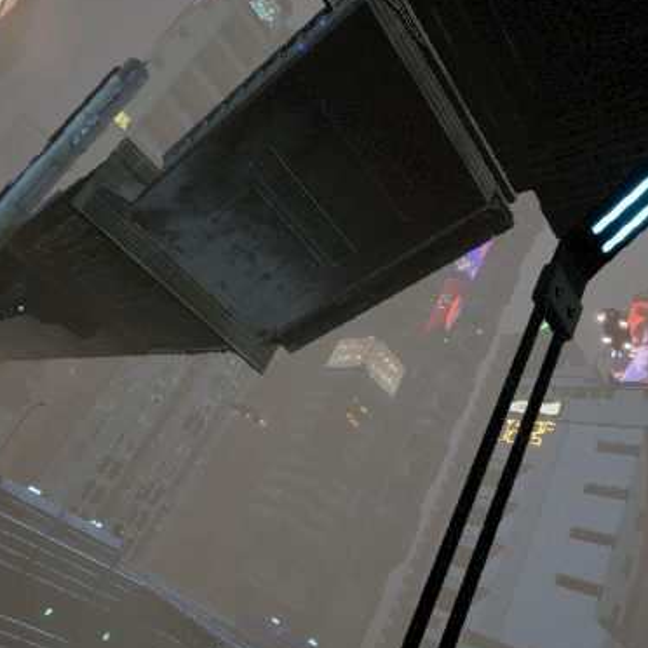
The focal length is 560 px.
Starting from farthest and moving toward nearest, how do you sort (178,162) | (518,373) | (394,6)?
(178,162) → (394,6) → (518,373)

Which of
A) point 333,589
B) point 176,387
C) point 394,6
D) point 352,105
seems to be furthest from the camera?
point 333,589

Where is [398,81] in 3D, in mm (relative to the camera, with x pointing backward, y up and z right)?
(-9811, 3991, 1185)

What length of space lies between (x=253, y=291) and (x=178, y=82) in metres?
65.1

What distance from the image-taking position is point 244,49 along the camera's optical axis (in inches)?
2982

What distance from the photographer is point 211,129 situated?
10.8m

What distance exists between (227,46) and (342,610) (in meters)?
76.7

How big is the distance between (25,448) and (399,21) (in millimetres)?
74512

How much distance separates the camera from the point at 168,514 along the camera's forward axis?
6244cm

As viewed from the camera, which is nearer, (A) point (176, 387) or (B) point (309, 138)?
(B) point (309, 138)

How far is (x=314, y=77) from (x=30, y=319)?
16.8 m

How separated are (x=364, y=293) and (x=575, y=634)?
2508 inches

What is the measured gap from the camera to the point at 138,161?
11.7 m

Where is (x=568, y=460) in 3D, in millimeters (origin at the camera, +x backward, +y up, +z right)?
(-73565, -18105, 31743)

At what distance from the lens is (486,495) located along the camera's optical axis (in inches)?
3038

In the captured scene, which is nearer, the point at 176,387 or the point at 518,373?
the point at 518,373

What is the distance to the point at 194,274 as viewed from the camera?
480 inches

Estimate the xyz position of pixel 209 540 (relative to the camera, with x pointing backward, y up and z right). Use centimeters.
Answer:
(-7545, -3077, -1631)

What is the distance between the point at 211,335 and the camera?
45.9 ft

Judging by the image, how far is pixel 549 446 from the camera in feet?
251

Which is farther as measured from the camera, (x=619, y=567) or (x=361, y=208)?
(x=619, y=567)

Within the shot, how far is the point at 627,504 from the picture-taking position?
220ft

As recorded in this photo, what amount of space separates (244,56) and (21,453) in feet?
194
